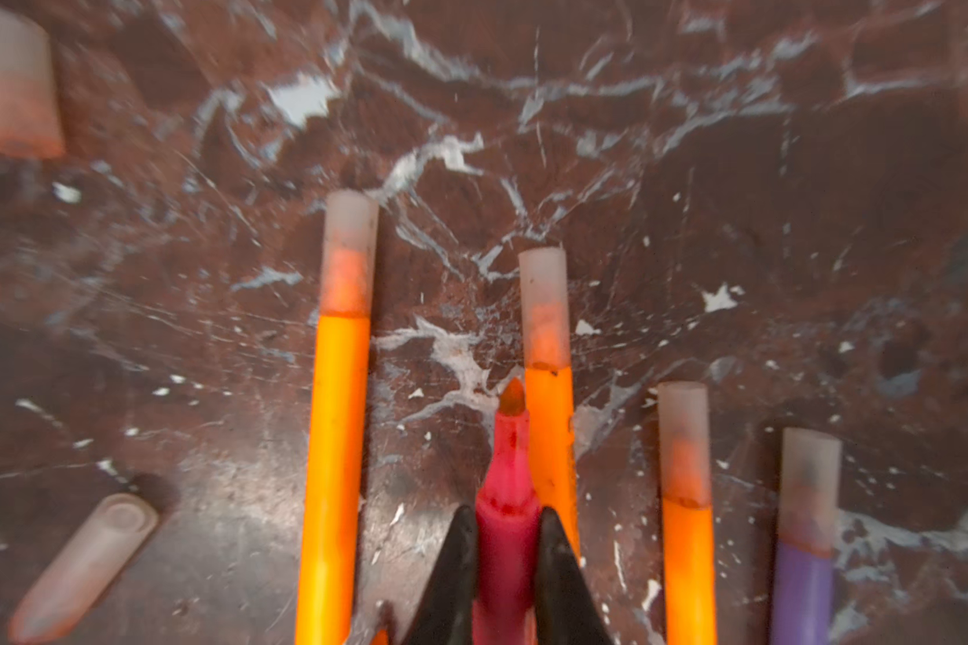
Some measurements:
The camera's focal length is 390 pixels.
Query: How long is the translucent pen cap at (350, 206) at its longest point in cm?
Result: 3.5
Query: To grasp the translucent pen cap at (350, 206), what opening width is needed in cm?
Result: 1.5
Query: what is distance of the translucent pinkish cap at (810, 450) to the camera
(Unit: cm)
Result: 13.2
Query: From the translucent pen cap at (350, 206), how far is the translucent pinkish cap at (810, 450) in cm?
Result: 16.8
Query: Give me the depth of the orange pen at (327, 566). (Unit: cm)
Result: 11.5
